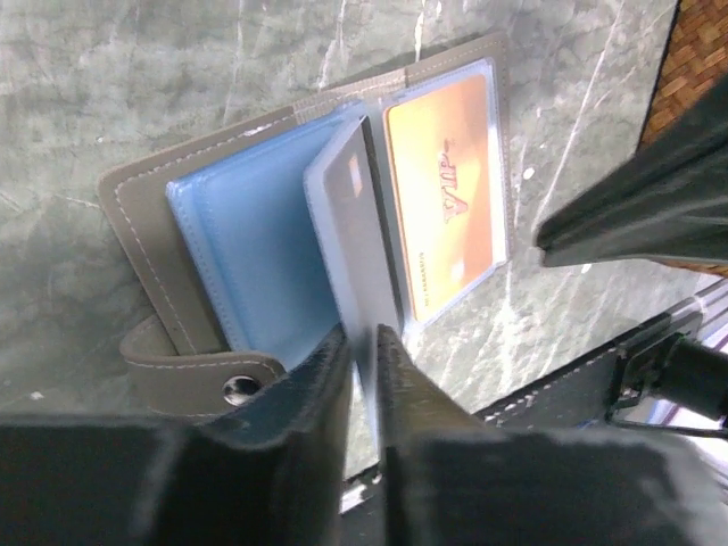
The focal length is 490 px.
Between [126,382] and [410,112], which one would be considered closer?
[126,382]

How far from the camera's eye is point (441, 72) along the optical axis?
183mm

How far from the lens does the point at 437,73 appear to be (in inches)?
7.14

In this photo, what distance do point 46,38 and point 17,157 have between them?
0.03 meters

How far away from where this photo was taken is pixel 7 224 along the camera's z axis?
114mm

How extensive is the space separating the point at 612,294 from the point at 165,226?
32.5 cm

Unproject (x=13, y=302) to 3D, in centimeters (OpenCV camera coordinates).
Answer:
(-8.3, 0.7, 11.9)

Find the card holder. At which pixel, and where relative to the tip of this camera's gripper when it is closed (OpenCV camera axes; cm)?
(137,233), offset (-6.0, -2.9, -1.7)

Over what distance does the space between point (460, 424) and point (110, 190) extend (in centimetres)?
10.3

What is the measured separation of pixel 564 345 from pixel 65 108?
0.31 meters

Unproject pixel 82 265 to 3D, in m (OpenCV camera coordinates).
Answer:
(-0.071, -0.002, 0.126)

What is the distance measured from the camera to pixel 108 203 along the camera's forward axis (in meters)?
0.12

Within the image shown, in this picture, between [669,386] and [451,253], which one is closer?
[451,253]

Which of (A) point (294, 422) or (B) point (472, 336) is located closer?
(A) point (294, 422)

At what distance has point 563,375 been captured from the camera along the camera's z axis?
1.122 ft

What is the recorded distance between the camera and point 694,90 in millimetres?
281

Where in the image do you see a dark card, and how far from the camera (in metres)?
(350,228), 0.135 metres

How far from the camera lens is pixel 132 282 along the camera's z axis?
0.443 ft

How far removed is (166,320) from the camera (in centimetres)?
14.4
